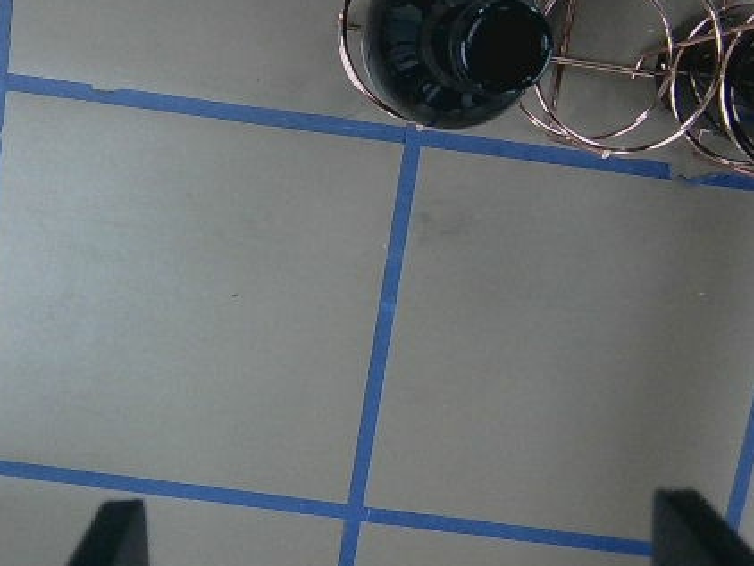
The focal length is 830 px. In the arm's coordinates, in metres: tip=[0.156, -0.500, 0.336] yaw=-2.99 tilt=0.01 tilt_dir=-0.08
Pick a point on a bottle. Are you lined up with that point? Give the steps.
Bottle: at (458, 36)
Where the gripper would land: (357, 252)
Offset right in the image ≈ 0.023 m
Offset up in the image ≈ 0.100 m
Image right, in the arm's axes = (cos(yaw), sin(yaw)) = (cos(-2.99), sin(-2.99)) = (-0.989, -0.151)
Image up, in the arm's axes = (-sin(yaw), cos(yaw)) = (0.151, -0.989)
Move = offset right · image right + offset up · image up = 0.023 · (-0.989, -0.151) + 0.100 · (0.151, -0.989) = (-0.008, -0.102) m
Target = tip + move = (0.156, -0.500) + (-0.008, -0.102) = (0.148, -0.602) m
Distance to move = √((-0.008)² + (-0.102)²) = 0.102 m
Lined up (within 0.02 m)? 0.102 ≥ 0.02, so no
